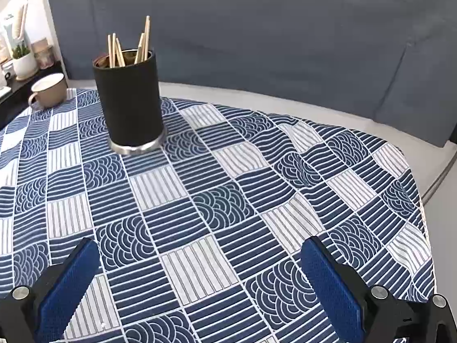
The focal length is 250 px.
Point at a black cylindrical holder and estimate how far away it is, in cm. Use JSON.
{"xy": [128, 90], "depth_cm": 36.4}
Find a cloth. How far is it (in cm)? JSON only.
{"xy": [200, 315], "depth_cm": 24.8}
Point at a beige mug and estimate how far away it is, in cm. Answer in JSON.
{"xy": [48, 90], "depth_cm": 55.2}
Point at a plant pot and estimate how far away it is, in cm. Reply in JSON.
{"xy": [25, 66], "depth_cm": 60.3}
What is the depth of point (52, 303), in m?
0.067
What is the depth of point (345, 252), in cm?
28.8
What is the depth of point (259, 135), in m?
0.460
